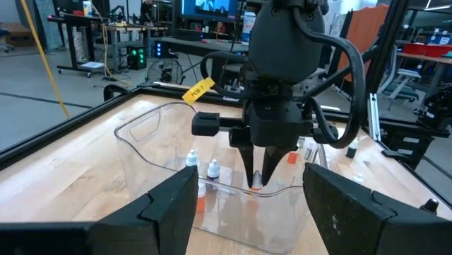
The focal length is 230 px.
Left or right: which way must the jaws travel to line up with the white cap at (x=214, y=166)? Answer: left
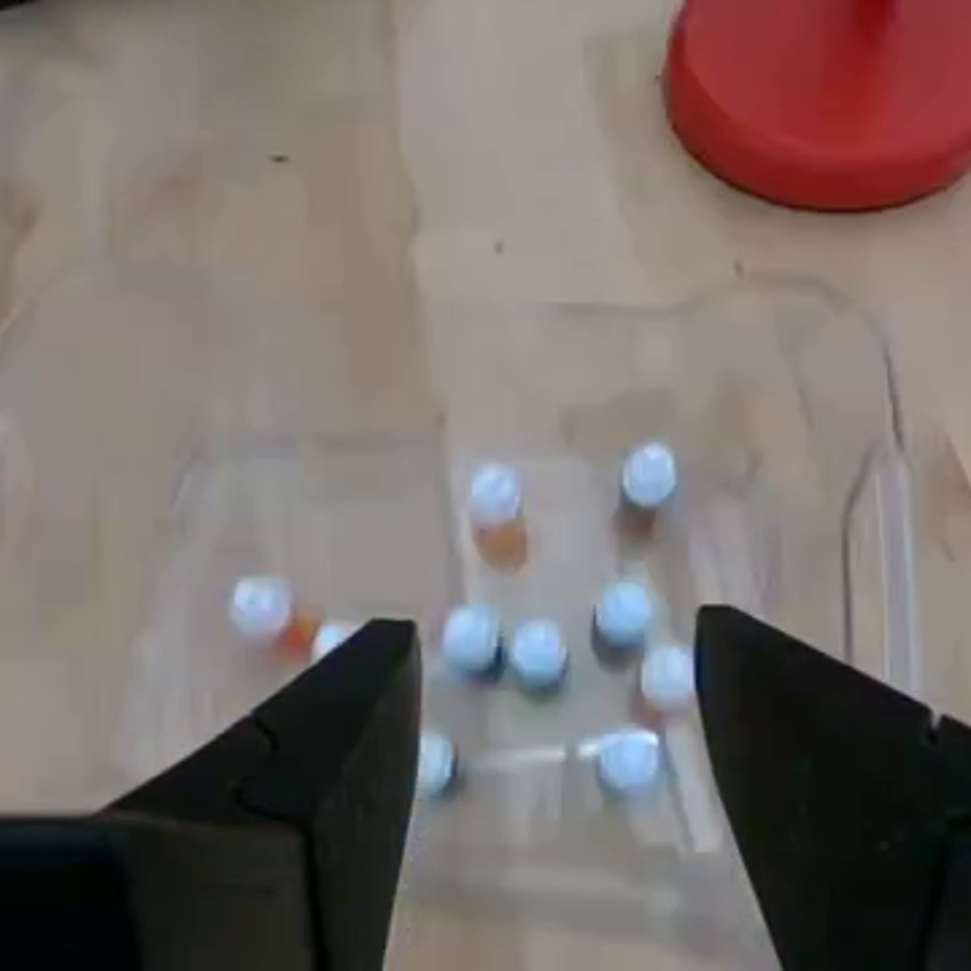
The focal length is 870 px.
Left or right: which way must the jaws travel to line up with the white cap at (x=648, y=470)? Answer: right
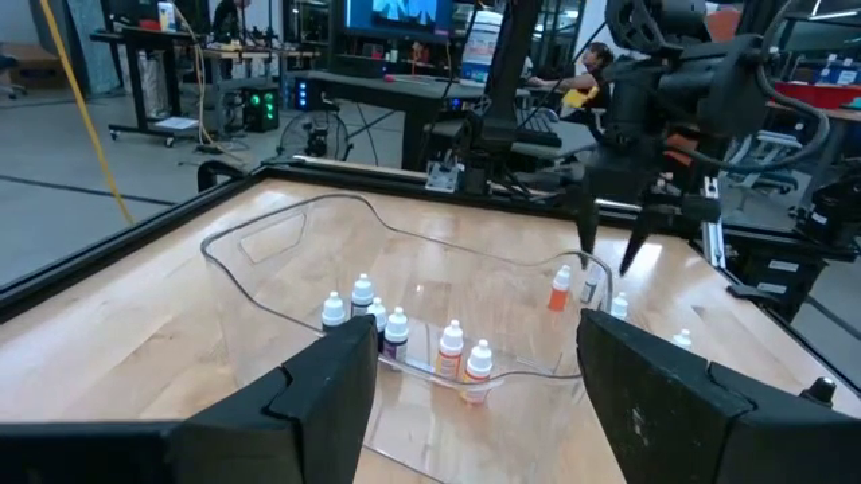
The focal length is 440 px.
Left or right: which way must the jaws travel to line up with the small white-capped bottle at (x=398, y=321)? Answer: left
